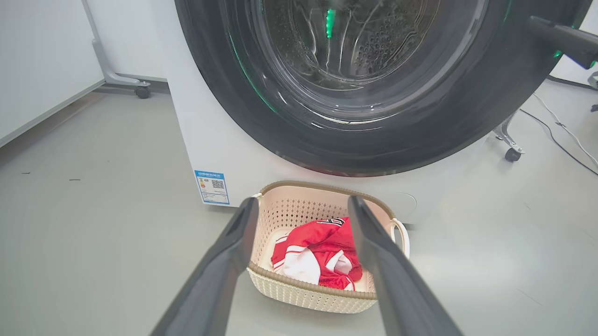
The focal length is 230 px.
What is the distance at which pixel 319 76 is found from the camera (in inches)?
16.28

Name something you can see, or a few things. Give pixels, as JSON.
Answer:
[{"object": "washing machine door", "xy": [210, 70]}]

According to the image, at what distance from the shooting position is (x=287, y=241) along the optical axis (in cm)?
44.7

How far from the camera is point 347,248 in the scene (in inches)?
17.37

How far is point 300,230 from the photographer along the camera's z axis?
439mm

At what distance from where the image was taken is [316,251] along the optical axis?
43.9 centimetres
